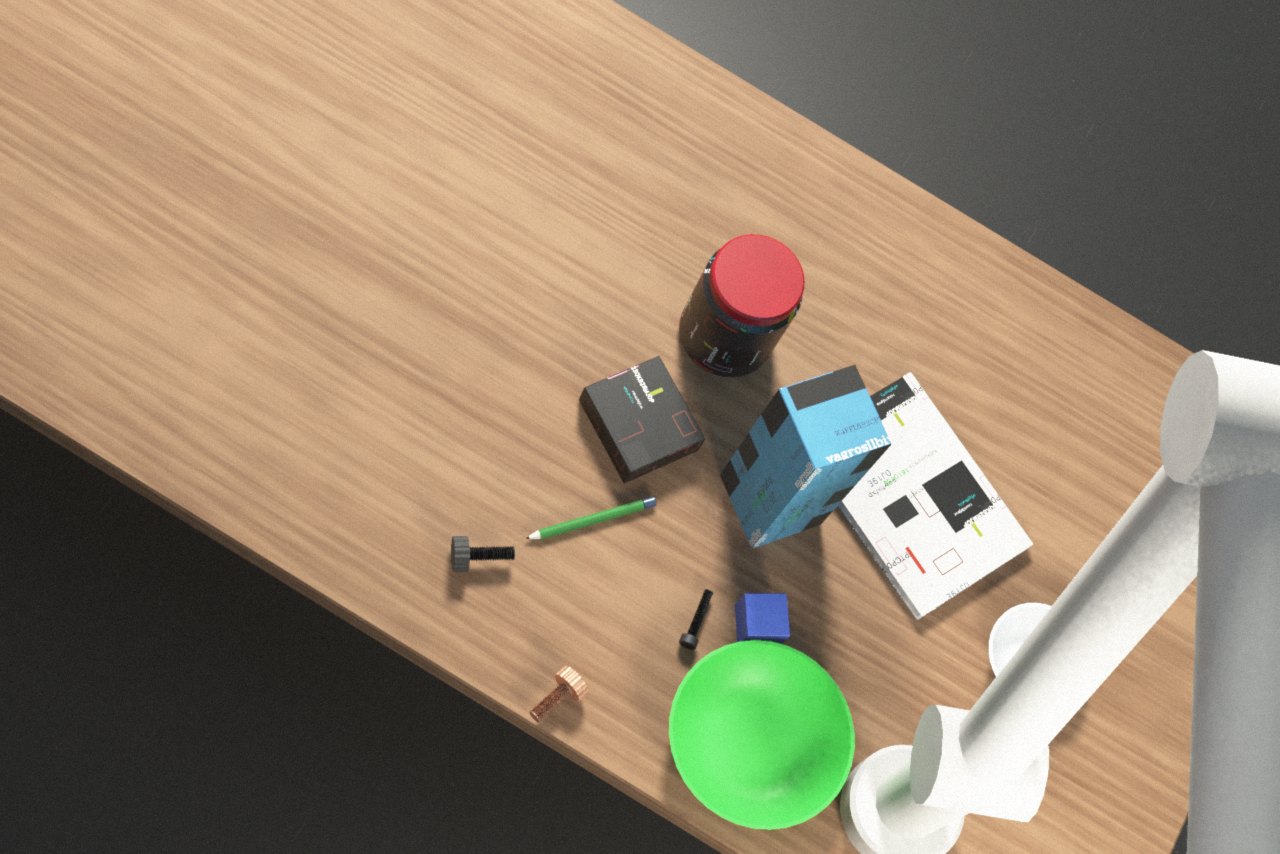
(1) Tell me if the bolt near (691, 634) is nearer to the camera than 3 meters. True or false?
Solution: True.
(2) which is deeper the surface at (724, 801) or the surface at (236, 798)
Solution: The surface at (236, 798).
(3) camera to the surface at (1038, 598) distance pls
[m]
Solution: 1.71 meters.
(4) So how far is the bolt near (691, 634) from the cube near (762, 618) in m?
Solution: 0.06 meters.
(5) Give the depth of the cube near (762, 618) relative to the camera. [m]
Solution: 1.62 meters.
